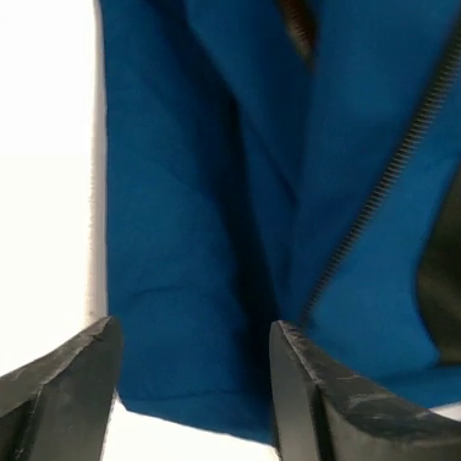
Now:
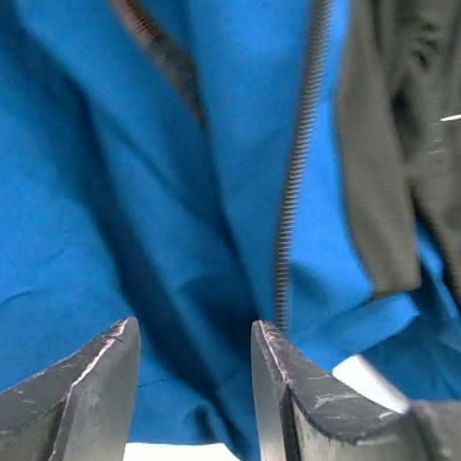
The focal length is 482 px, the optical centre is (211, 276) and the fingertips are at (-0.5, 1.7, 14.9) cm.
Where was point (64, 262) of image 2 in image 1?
[191, 260]
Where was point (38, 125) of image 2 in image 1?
[187, 120]
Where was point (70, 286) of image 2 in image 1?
[193, 286]
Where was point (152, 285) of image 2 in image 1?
[264, 289]
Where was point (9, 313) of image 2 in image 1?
[138, 306]
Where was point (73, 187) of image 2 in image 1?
[210, 185]
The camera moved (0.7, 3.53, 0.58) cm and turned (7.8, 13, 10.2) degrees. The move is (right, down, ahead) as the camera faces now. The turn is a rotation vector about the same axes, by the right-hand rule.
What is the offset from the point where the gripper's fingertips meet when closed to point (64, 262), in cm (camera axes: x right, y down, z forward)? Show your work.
In image 1: (191, 260)
Lens distortion: small
Without the rotation = (191, 260) rotated by (-7.8, -13, -10.2) degrees = (82, 340)
Disparity in y = 340 - 262 = 78 px
Pixels from centre = 340 - 276 = 64 px
Depth = (focal length * move down - pixels from centre * move ahead) / disparity = (482 * 3.53 - 64 * 0.58) / 78 = (1701.46 - 37.12) / 78 = 1664.34 / 78 = 21.3 cm
Right of the camera = (x - centre x) * depth / focal length = (64 - 211) * 21.3 / 482 = -6.5 cm
Down from the camera = (y - centre y) * depth / focal length = (262 - 276) * 21.3 / 482 = -0.6 cm
From the fingertips = (right, down, depth) - fingertips = (-6.5, -0.6, 21.3) - (-0.5, 1.7, 14.9) = (-6.0, -2.3, 6.4) cm
Between the fingers? no
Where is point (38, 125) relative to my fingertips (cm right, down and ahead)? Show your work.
In image 1: (187, 120)
Lens distortion: small
Without the rotation = (187, 120) rotated by (-7.8, -13, -10.2) degrees = (55, 201)
Disparity in y = 201 - 125 = 76 px
Pixels from centre = 201 - 276 = -75 px
Depth = (focal length * move down - pixels from centre * move ahead) / disparity = (482 * 3.53 - (-75) * 0.58) / 76 = (1701.46 - (-43.5)) / 76 = 1744.96 / 76 = 23.0 cm
Right of the camera = (x - centre x) * depth / focal length = (38 - 211) * 23.0 / 482 = -8.3 cm
Down from the camera = (y - centre y) * depth / focal length = (125 - 276) * 23.0 / 482 = -7.2 cm
From the fingertips = (right, down, depth) - fingertips = (-8.3, -7.2, 23.0) - (-0.5, 1.7, 14.9) = (-7.8, -8.9, 8.1) cm
Between the fingers? no
